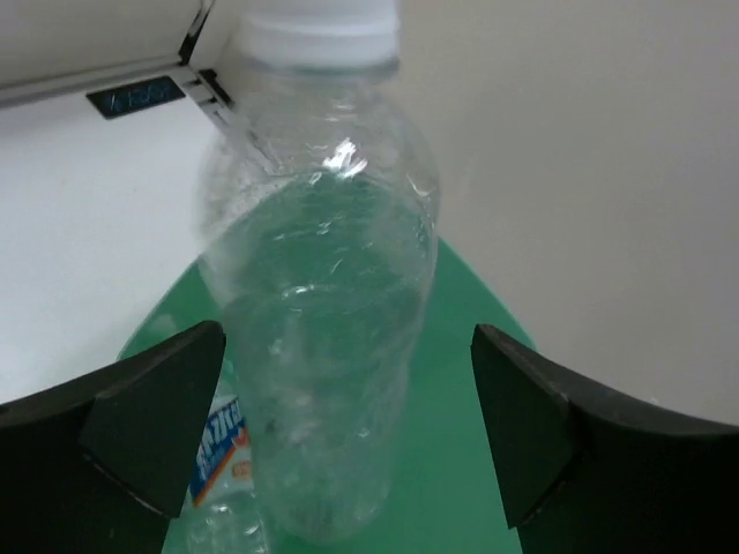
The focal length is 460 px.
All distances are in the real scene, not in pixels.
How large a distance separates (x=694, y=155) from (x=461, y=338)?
0.307 metres

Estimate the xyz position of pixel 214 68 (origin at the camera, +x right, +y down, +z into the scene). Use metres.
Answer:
(-0.201, -0.292, 0.618)

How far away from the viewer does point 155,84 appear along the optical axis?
506 mm

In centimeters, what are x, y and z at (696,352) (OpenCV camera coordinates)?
(38.5, 8.1, 51.3)

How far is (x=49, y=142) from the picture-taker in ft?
1.330

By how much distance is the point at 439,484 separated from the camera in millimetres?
288

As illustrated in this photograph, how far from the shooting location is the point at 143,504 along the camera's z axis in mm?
98

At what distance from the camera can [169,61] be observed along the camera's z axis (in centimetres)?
55.0

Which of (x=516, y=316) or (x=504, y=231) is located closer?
(x=504, y=231)

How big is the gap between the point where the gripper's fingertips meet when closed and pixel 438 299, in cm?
16.2

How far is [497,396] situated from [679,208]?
440 mm

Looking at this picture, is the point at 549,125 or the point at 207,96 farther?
the point at 207,96

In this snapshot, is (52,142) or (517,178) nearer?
(52,142)

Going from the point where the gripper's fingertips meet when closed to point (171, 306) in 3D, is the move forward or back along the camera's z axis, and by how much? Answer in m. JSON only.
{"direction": "forward", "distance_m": 0.024}

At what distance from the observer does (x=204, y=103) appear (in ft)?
1.864

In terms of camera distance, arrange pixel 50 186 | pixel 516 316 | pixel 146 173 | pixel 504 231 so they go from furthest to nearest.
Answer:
pixel 516 316
pixel 504 231
pixel 146 173
pixel 50 186

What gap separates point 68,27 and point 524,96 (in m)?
0.441

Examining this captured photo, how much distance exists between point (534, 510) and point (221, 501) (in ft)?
0.911

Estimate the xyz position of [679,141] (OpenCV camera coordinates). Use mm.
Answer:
(296, -130, 416)

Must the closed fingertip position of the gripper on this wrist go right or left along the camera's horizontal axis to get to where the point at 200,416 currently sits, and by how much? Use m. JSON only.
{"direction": "left", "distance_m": 0.041}

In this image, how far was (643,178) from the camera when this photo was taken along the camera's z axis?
1.467 feet

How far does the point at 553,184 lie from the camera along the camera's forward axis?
49.4cm

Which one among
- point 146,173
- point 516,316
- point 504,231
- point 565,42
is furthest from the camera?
point 516,316

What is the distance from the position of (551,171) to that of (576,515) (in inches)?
18.56

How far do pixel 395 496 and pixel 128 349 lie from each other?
20.8cm

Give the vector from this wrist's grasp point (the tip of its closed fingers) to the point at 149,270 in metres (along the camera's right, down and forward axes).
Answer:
(-0.189, -0.027, 0.266)

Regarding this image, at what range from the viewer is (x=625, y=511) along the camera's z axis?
0.212 ft
